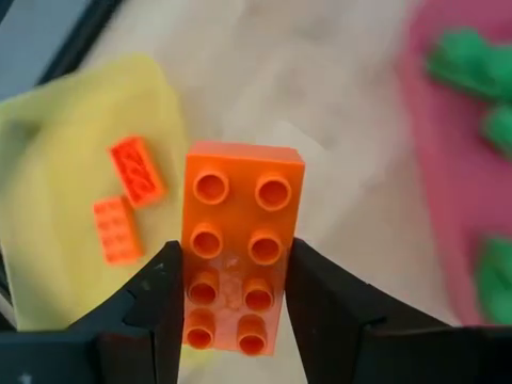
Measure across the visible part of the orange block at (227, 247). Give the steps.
Real size ≈ 3.0 cm
Edge pixels: (181, 244), (288, 253)
Apparent size = √((288 − 181)² + (253 − 244)²) = 107 px
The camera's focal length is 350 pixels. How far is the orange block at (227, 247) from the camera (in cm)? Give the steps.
Depth = focal length × real size ÷ apparent size = 350 × 3.0 ÷ 107 = 9.8 cm
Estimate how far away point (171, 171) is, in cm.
34.0
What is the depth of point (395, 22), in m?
0.283
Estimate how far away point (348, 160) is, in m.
0.294
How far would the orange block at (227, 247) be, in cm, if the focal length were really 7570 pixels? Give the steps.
Depth = focal length × real size ÷ apparent size = 7570 × 3.0 ÷ 107 = 212.2 cm
